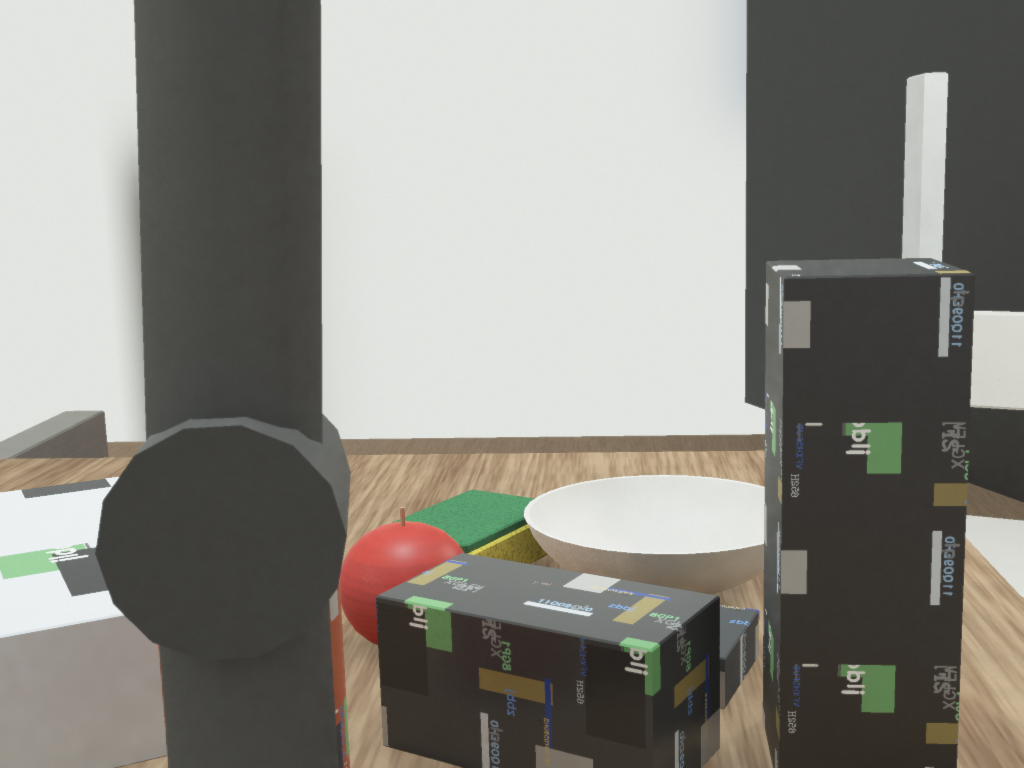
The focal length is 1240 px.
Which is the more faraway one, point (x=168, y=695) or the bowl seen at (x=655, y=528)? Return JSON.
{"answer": "bowl seen at (x=655, y=528)"}
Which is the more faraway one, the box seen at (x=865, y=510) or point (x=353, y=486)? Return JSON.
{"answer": "point (x=353, y=486)"}
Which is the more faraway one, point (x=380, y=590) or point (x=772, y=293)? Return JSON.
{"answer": "point (x=380, y=590)"}
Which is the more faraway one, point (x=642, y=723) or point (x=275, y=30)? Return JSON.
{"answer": "point (x=642, y=723)"}
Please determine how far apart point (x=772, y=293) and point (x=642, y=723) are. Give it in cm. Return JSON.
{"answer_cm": 17.9}
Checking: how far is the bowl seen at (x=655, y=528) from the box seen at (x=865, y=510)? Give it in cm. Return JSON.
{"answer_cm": 35.1}
